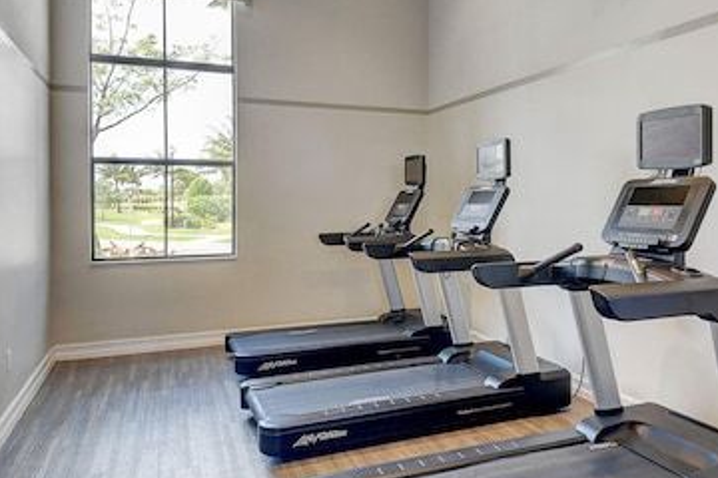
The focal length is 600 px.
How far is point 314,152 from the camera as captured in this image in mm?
5957

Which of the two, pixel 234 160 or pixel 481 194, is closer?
pixel 481 194

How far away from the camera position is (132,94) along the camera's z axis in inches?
215

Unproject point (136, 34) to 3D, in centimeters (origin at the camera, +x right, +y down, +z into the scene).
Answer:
(-197, -183, 546)

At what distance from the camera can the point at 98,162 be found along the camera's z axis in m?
5.36

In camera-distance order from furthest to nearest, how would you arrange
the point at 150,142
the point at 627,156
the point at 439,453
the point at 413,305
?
the point at 413,305, the point at 150,142, the point at 627,156, the point at 439,453

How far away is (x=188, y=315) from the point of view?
18.5ft

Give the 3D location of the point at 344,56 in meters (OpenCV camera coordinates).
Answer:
(-0.14, -1.84, 6.02)

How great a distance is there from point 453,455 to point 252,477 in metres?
1.02

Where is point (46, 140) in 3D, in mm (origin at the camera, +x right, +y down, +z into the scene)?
(-2505, -803, 5006)

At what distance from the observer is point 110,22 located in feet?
17.7

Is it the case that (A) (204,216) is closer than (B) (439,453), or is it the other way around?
(B) (439,453)

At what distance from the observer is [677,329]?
338 centimetres

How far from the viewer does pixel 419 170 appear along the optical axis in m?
5.11

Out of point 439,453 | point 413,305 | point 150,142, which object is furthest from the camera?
point 413,305

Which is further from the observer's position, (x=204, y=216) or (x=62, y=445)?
(x=204, y=216)

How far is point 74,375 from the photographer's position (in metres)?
4.82

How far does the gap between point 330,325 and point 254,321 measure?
0.84 meters

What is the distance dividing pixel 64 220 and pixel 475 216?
3473mm

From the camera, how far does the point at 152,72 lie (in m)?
5.53

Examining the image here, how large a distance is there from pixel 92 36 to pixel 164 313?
8.20 feet

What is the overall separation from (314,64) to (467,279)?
258 cm

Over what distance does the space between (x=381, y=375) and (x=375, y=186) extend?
2.53 m
